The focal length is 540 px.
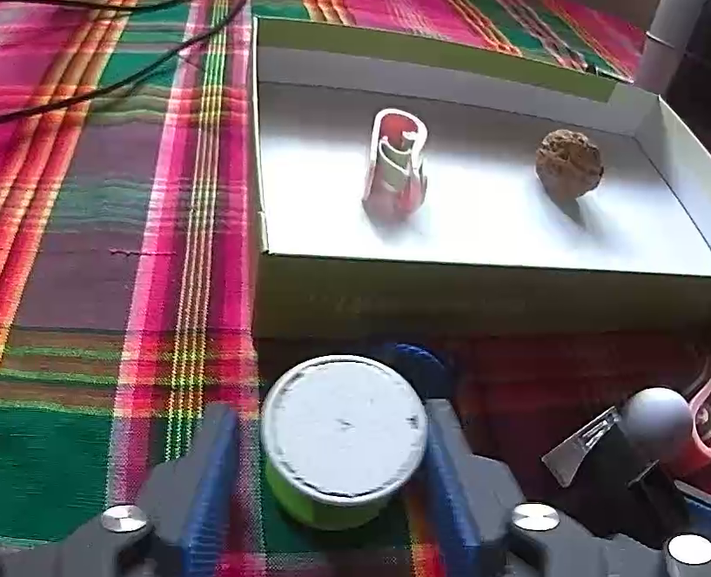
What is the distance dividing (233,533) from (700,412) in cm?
15.3

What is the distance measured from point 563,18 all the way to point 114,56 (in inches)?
17.20

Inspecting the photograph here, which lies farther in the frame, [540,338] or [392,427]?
[540,338]

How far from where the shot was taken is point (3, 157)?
0.585 feet

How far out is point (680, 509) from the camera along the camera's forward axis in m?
0.12

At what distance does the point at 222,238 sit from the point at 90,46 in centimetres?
16.3

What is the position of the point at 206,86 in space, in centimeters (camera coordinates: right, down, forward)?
(-6.9, -9.5, 23.3)

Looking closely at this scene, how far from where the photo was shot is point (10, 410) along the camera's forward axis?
120 millimetres

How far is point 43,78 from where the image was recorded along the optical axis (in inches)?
8.41

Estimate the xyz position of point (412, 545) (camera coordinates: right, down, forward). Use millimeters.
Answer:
(15, 65, 125)

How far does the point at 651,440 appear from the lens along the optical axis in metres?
0.14

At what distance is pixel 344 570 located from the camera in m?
0.12

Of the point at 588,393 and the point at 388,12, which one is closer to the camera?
the point at 588,393

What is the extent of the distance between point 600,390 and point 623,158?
0.17m

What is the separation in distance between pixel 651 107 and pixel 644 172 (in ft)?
0.15

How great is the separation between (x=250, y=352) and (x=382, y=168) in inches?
3.46

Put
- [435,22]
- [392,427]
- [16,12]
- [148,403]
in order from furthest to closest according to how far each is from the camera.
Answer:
[435,22]
[16,12]
[148,403]
[392,427]

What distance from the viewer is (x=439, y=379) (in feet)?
0.43

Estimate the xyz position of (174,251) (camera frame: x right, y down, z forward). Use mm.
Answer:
(-59, -12, 167)

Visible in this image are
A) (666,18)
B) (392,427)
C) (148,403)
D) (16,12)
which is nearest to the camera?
(392,427)

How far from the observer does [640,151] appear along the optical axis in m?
0.29

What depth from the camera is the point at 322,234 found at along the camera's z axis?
18.4cm

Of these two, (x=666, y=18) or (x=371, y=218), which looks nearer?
(x=371, y=218)
